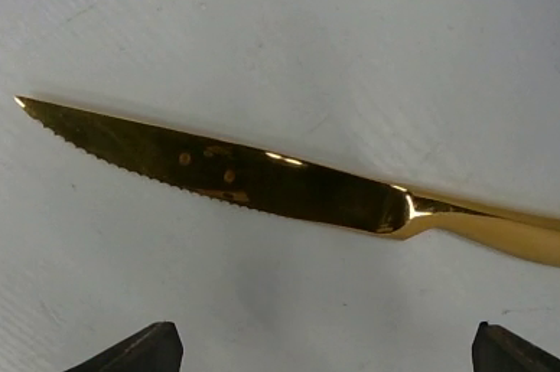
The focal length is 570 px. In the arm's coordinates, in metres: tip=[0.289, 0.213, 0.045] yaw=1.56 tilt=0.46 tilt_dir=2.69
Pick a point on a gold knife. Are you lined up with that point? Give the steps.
Gold knife: pixel (251, 178)
Where the gripper would land: (298, 267)
Gap right in the image ≈ -0.013 m
Gap up in the image ≈ 0.032 m
Image right, in the arm's axes = (cos(yaw), sin(yaw)) = (cos(1.56), sin(1.56)) = (0.011, 1.000)
Image up, in the arm's axes = (-sin(yaw), cos(yaw)) = (-1.000, 0.011)
Move = gap right * image right + gap up * image up = -0.013 * (0.011, 1.000) + 0.032 * (-1.000, 0.011) = (-0.032, -0.013) m
Target = tip + move = (0.289, 0.213) + (-0.032, -0.013) = (0.257, 0.200) m
Distance to move = sqrt((-0.032)^2 + (-0.013)^2) = 0.035 m
Lined up (within 0.02 m)? 0.035 >= 0.02, so no
